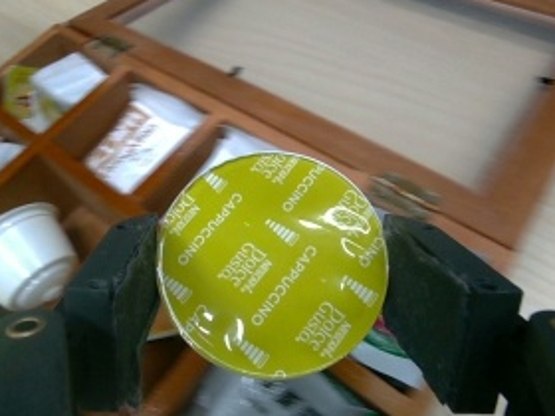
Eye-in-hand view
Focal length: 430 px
Camera distance of point (14, 100)? Give it in inches. Roughly is fine. Leave out the unit.

9

Of the two, the yellow-green cappuccino capsule at (272, 276) and point (12, 167), which is closest to the camera?

yellow-green cappuccino capsule at (272, 276)

How distant is the yellow-green cappuccino capsule at (272, 276) from point (14, 100)? Give it in inches. Roughly is fine. Leave out the unit.

9

I'd like the distance from the camera to point (393, 367). Give it in inches. Roughly is fine. Leave out the unit.

5

Distance from camera to point (385, 8) minus distance to point (276, 280): what is it? Give it in inches. Roughly is fine. Leave out the unit.

9

